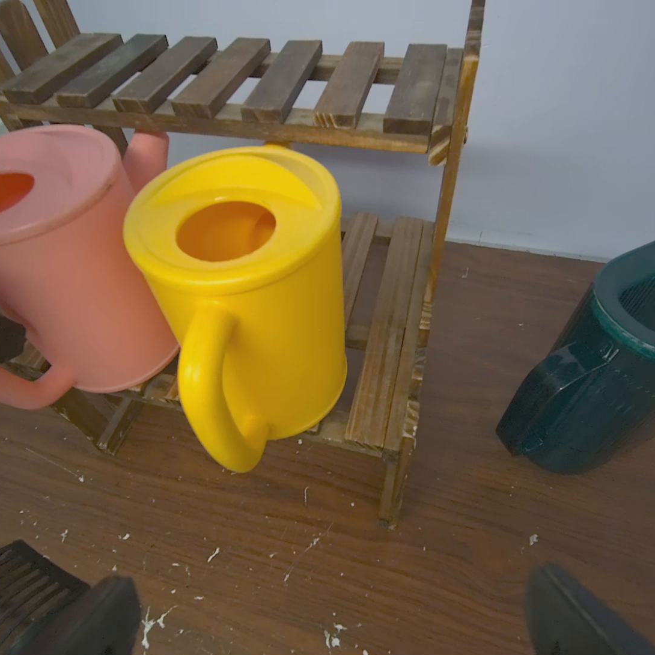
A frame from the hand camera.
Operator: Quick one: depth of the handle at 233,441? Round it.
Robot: around 7 inches
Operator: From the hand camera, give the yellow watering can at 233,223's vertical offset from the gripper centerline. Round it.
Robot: up by 2 inches
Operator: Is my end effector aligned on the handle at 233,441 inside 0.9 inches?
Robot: no
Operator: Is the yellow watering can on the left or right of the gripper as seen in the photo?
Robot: left
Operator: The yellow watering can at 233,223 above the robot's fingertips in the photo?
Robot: yes
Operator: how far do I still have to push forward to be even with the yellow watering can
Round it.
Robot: around 5 inches
